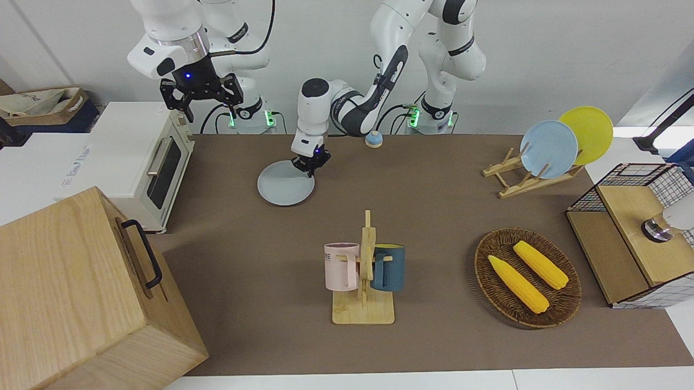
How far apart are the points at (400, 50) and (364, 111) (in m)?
0.173
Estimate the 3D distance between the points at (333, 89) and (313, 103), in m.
0.076
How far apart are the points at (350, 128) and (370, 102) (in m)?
0.083
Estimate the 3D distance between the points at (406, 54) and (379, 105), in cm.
14.0
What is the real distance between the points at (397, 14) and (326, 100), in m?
0.268
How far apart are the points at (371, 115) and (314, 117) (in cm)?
15.0
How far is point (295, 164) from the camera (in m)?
1.029
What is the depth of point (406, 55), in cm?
84.9
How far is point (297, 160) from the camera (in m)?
1.031
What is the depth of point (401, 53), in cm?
83.0
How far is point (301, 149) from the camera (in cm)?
91.6
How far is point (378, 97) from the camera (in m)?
0.859
